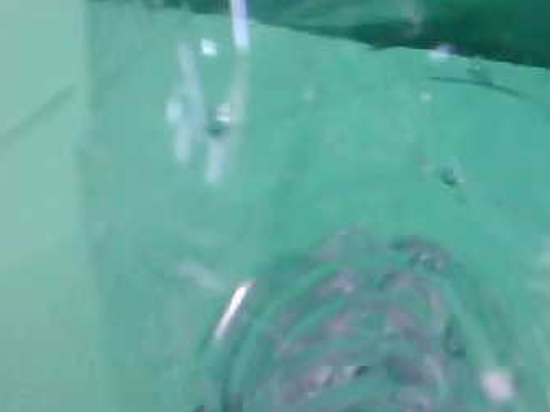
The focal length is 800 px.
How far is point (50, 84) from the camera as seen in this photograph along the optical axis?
0.486m

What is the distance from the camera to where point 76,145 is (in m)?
0.428

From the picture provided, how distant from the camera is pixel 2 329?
324 mm

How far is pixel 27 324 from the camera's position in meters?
0.325

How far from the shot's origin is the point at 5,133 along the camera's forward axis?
17.31 inches

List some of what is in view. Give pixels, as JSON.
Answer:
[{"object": "clear ribbed bottle", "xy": [378, 251]}]

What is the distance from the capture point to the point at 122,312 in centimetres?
33.1
